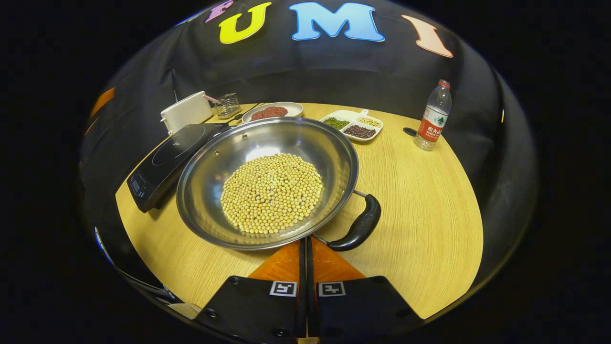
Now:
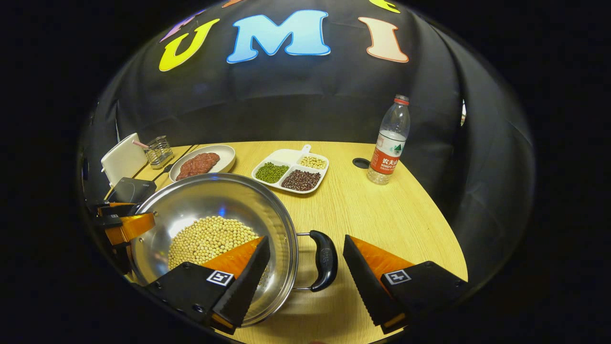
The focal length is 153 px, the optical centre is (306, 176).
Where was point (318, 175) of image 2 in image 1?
[373, 131]
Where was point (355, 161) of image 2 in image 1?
[405, 130]
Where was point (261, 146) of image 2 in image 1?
[324, 107]
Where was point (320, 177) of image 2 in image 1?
[375, 132]
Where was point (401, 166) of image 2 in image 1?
[444, 141]
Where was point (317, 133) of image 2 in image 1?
[374, 104]
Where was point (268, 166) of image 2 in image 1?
[332, 120]
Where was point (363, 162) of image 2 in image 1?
[412, 132]
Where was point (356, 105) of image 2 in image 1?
[409, 85]
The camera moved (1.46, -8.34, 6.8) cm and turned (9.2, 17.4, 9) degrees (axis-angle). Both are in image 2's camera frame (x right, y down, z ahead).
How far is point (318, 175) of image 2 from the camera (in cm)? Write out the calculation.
In image 1: (373, 131)
Lens distortion: too large to triangulate
Estimated depth ~ 34.4 cm
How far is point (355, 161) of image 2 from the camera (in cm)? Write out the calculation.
In image 1: (405, 130)
Lens distortion: too large to triangulate
Estimated depth ~ 42.8 cm
